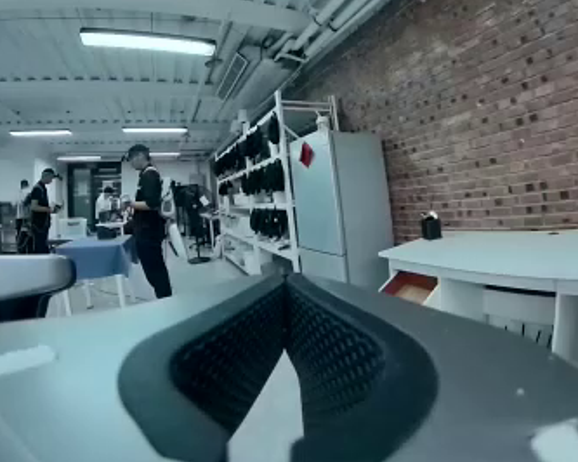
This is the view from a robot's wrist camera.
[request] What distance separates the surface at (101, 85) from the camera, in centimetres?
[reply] About 285.2 centimetres from the camera.
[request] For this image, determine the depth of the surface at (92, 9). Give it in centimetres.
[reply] Around 148.3 centimetres.
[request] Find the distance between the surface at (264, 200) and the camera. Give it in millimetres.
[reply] 2796 millimetres or so.
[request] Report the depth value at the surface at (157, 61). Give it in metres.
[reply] Roughly 2.649 metres from the viewpoint.
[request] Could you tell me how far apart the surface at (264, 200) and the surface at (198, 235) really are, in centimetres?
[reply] The distance is about 313.7 centimetres.
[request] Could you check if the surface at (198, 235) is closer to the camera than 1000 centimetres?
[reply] Yes
